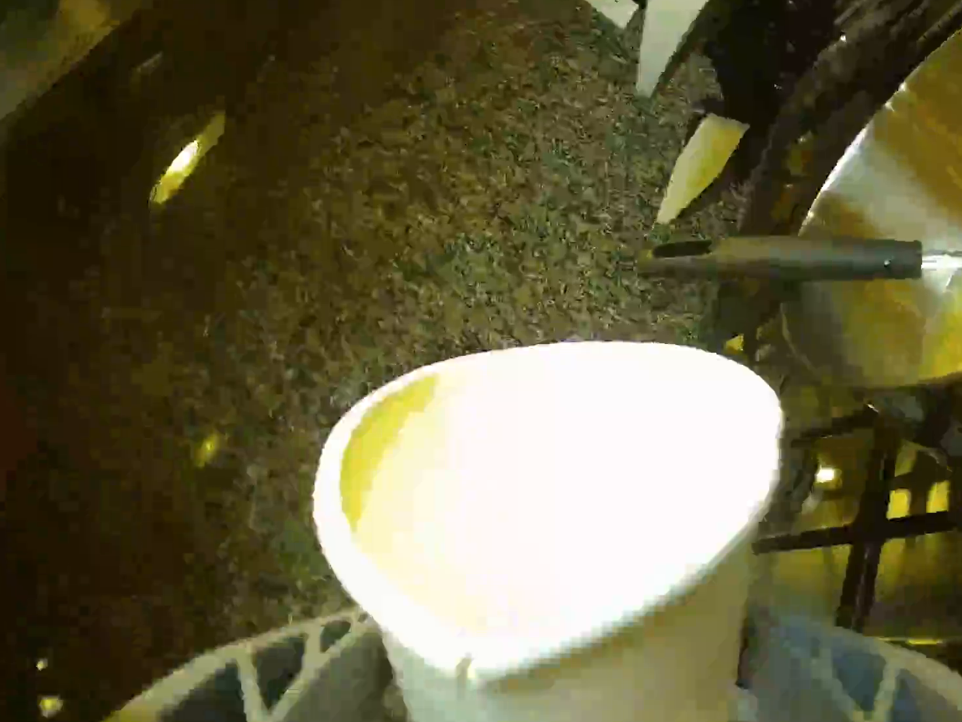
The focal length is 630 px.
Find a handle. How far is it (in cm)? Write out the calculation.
Location: (747, 256)
Endpoints: (642, 259), (921, 259)
Size in pixels = 921 - 642 = 279 px
Actual size ≈ 12.0 cm
Distance from the camera = focal length * actual size / size in pixels = 630 * 12.0 / 279 = 27.1 cm
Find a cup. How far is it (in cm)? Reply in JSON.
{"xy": [631, 471], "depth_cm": 12.1}
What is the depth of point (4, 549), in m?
0.379
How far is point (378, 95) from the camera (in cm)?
58.1
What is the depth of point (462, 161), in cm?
60.6
